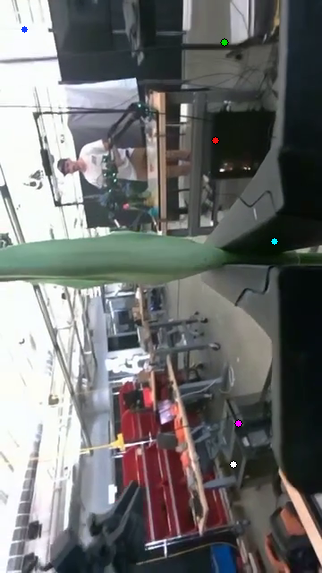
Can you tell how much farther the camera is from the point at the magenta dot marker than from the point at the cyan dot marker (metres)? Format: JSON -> {"value_m": 2.14}
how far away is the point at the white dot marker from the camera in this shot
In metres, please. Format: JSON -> {"value_m": 2.36}
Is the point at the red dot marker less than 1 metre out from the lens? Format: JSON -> {"value": false}
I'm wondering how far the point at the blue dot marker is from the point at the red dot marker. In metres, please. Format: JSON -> {"value_m": 3.34}
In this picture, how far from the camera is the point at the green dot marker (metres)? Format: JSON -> {"value_m": 2.58}
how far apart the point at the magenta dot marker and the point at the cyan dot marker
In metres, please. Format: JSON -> {"value_m": 2.46}
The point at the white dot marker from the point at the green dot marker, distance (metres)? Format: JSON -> {"value_m": 3.67}
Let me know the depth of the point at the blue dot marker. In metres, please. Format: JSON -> {"value_m": 3.58}
